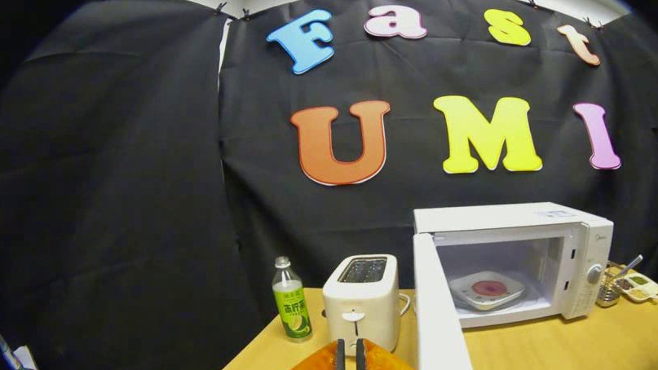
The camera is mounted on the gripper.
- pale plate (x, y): (465, 296)
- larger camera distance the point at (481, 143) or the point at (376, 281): The point at (481, 143).
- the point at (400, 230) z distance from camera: 741 mm.
